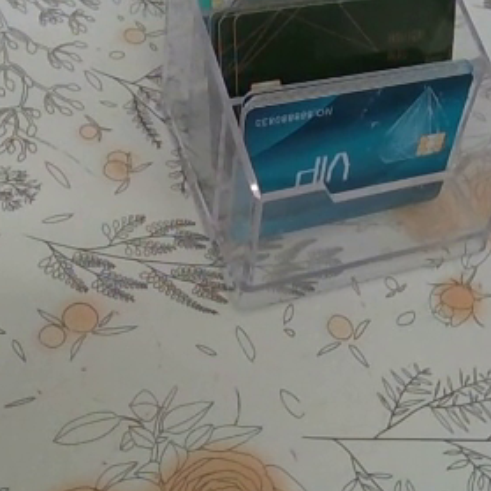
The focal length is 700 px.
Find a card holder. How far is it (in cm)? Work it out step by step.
Pixel: (329, 231)
Endpoints: (172, 130), (486, 55)
Size in the image = √((486 - 172)² + (130 - 55)²) = 323 px
Physical size ≈ 11.6 cm
Depth = focal length × physical size / size in the image = 700 × 11.6 / 323 = 25.1 cm
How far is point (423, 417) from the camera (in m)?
0.233
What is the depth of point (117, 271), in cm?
24.2
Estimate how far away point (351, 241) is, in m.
0.260
